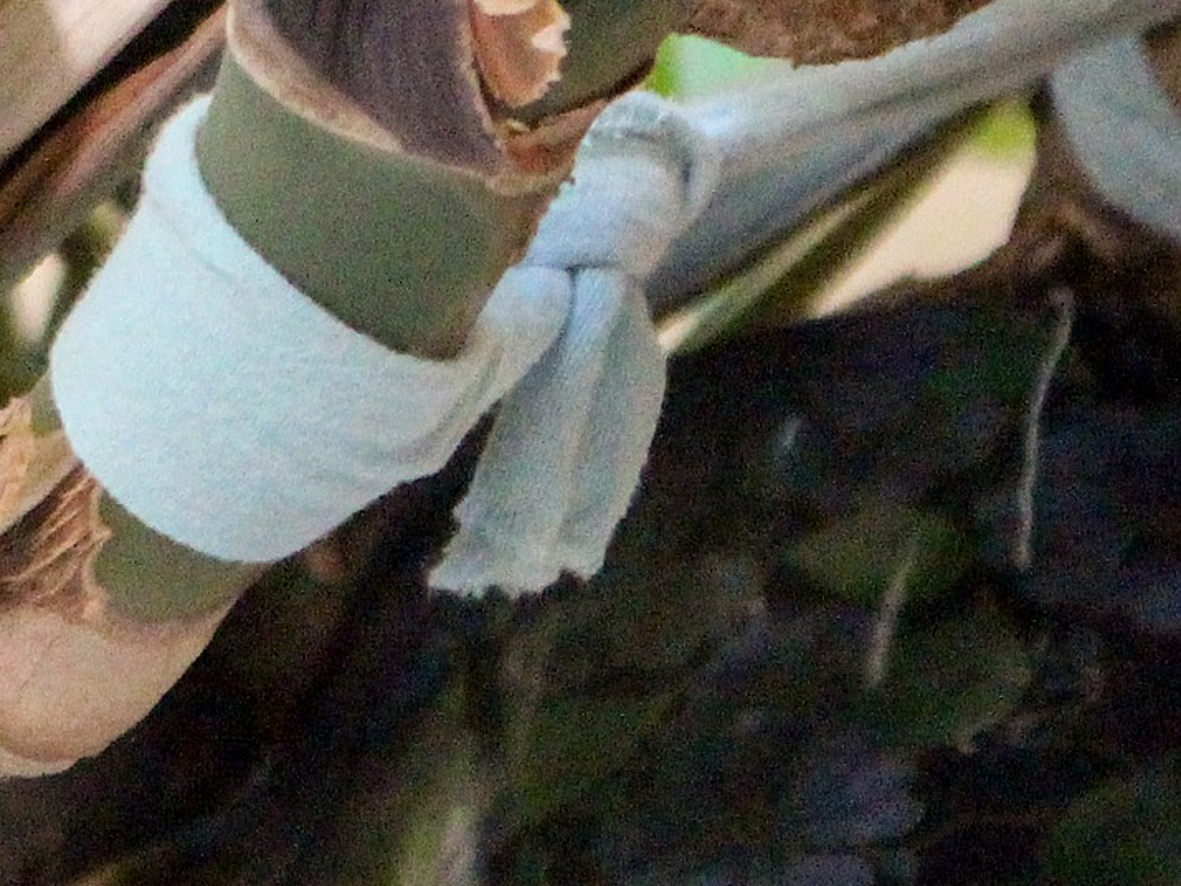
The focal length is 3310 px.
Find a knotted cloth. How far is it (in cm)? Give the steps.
Position in the image: (362, 410)
Endpoints: (60, 410), (653, 338)
Size in pixels = sqrt((653 - 60)^2 + (410 - 338)^2) = 597 px
Real size ≈ 8.7 cm
Depth = focal length * real size / size in pixels = 3310 * 8.7 / 597 = 48.2 cm
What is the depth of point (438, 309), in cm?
46.3
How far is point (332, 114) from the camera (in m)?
0.439
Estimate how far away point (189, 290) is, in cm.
46.6
